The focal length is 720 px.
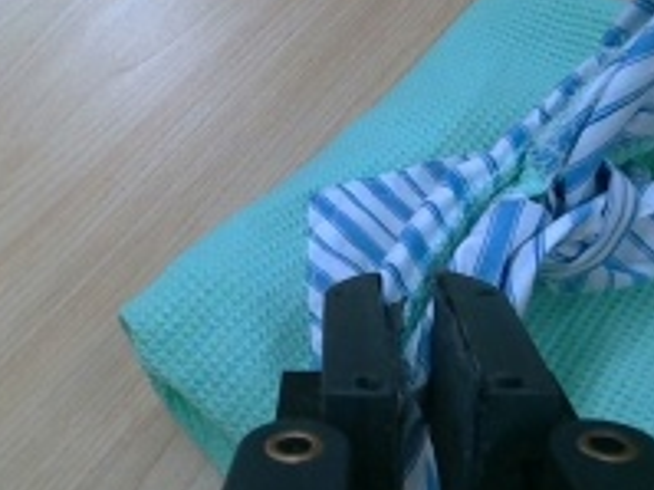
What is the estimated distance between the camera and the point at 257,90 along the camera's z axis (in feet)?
0.779

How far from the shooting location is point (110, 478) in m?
0.172

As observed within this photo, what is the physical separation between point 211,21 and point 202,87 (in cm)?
3.1

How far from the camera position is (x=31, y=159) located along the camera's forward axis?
0.233 metres

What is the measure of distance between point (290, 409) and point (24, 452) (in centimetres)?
12.2

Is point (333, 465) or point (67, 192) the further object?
point (67, 192)

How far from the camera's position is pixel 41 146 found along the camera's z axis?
0.236 meters

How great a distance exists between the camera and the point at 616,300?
177mm

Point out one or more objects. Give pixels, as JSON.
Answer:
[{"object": "blue-and-white striped cloth", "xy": [560, 195]}]

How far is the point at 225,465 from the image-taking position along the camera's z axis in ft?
0.546

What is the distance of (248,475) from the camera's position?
66 millimetres

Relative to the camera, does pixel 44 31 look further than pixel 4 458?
Yes

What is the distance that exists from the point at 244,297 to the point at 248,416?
1.08 inches

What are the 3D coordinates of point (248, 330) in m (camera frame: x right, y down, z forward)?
(-0.017, 0.019, 0.157)

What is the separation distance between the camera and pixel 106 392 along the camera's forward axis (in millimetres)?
185

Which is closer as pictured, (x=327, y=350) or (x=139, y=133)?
(x=327, y=350)

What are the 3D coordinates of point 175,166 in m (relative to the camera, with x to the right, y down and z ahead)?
(-0.047, -0.024, 0.224)

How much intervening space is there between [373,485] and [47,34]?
24.0 cm
